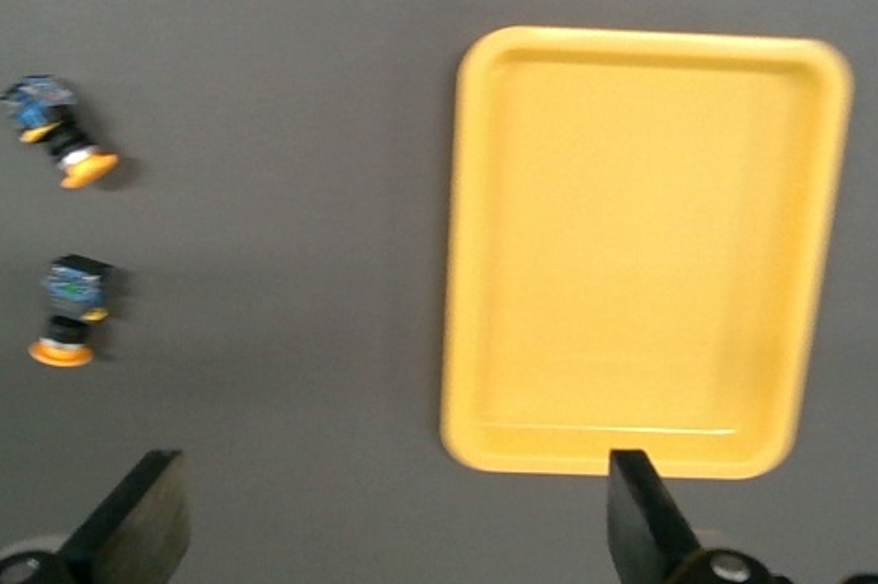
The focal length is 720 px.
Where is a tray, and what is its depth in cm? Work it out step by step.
Position in the image: (642, 196)
Edge pixels: (451, 245), (823, 263)
Size in the image = sqrt((823 - 451)^2 + (263 - 245)^2) = 372 px
Physical size: about 26.8 cm
Depth = focal length * physical size / size in the image = 720 * 26.8 / 372 = 51.9 cm
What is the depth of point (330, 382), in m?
0.570
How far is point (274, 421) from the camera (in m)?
0.578
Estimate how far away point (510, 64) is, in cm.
50.8
